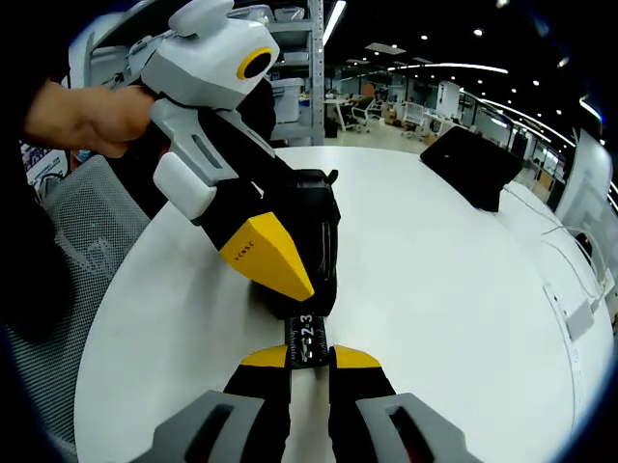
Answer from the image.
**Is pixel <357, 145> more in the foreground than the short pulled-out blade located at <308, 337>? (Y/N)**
N.

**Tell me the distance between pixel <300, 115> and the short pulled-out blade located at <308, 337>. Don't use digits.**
One hundred thirty-two centimetres.

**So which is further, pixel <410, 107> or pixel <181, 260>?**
Pixel <410, 107>.

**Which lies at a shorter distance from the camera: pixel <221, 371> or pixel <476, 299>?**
Pixel <221, 371>.

